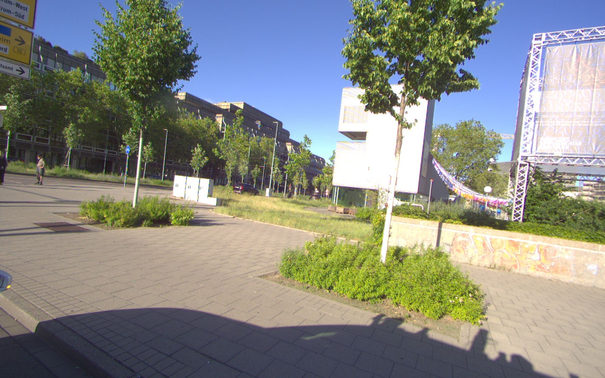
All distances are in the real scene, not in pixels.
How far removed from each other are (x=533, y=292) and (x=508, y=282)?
1.98 ft

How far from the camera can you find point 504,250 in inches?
299

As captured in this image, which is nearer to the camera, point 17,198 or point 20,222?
point 20,222

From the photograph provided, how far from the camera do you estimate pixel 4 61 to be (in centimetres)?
910

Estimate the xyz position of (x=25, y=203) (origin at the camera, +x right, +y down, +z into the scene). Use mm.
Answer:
(-8825, 186, 9858)

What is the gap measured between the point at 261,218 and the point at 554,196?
1285 centimetres

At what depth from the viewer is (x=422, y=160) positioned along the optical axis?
3180 cm

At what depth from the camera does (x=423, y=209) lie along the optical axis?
48.9ft

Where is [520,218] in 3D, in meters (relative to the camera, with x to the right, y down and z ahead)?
(9.01, 0.82, 12.94)

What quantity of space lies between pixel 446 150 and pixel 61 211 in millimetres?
84023

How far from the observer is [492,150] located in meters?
66.7

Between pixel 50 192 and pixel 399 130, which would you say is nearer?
pixel 399 130

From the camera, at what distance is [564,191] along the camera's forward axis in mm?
13869

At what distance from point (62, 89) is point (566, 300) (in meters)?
67.9

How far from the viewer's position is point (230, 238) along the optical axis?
761cm

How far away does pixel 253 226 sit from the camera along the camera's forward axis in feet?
32.9

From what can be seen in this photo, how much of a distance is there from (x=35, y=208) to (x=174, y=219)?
434 cm

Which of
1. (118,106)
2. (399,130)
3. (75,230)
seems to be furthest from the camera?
(118,106)

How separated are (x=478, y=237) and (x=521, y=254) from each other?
943 mm

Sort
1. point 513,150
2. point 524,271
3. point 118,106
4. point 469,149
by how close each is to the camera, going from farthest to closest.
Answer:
point 469,149
point 118,106
point 513,150
point 524,271

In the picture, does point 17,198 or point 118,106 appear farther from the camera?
point 118,106

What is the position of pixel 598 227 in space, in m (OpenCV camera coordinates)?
(11.46, 1.14, 12.11)

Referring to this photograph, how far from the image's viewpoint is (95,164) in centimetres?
7021
